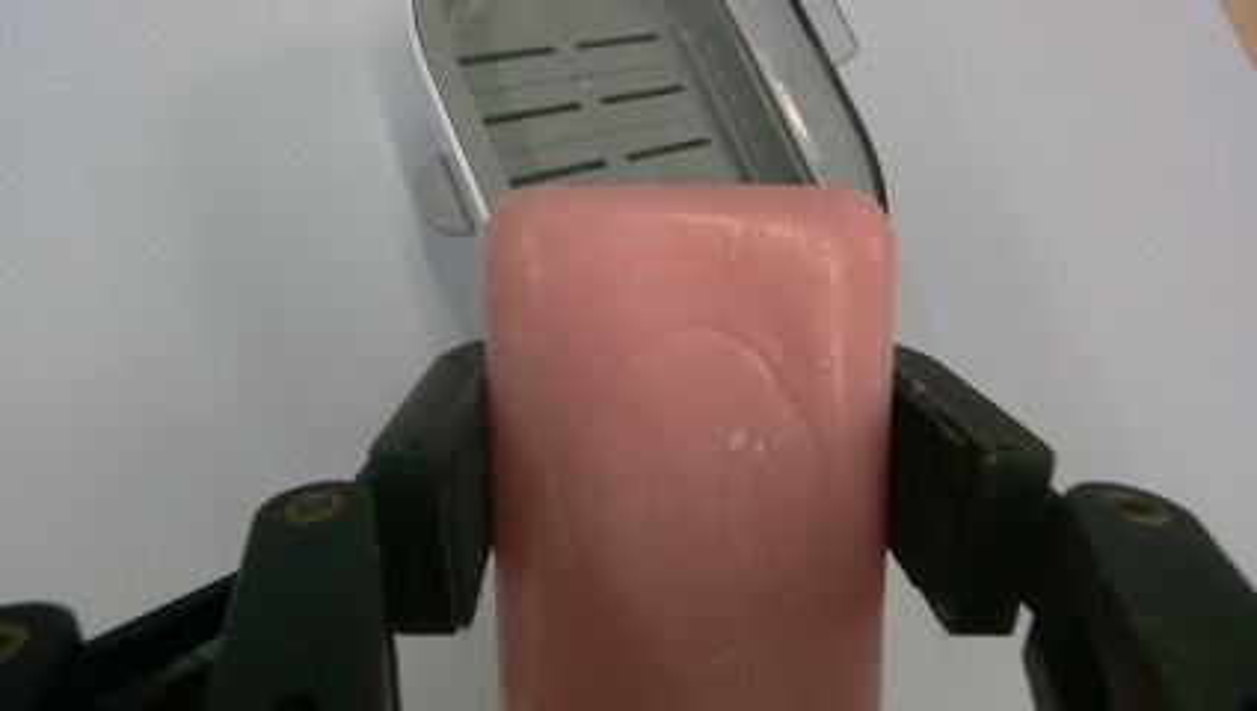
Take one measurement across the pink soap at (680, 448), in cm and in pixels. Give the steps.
True span: about 5.0 cm
Endpoints: (493, 448), (887, 448)
Span in the image = 887 - 493 = 394 px
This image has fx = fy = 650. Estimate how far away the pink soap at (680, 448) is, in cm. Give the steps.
Distance from the camera = focal length * true span / span in the image = 650 * 5.0 / 394 = 8.2 cm
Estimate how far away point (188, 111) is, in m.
0.18
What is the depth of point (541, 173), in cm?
15.2
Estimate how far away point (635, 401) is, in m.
0.08
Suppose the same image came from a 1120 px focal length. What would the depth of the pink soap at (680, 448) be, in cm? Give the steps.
Distance from the camera = focal length * true span / span in the image = 1120 * 5.0 / 394 = 14.2 cm
